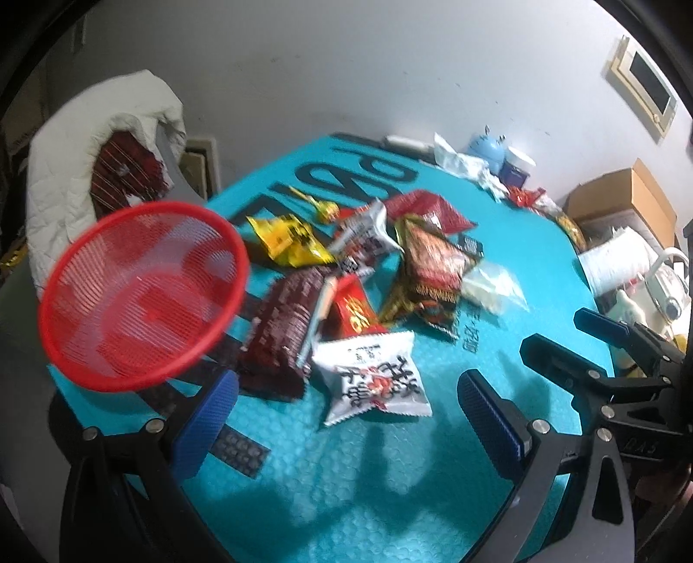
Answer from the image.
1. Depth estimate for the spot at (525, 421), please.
6.6 centimeters.
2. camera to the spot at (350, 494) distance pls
It's about 13.2 centimeters away.
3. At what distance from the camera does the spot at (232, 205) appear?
Somewhere near 29.9 centimeters.
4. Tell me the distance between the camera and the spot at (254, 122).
About 63.2 centimeters from the camera.
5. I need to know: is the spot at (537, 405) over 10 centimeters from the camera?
Yes.
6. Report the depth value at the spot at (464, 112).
Looks like 44.7 centimeters.
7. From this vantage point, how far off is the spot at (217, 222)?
It's about 19.7 centimeters away.
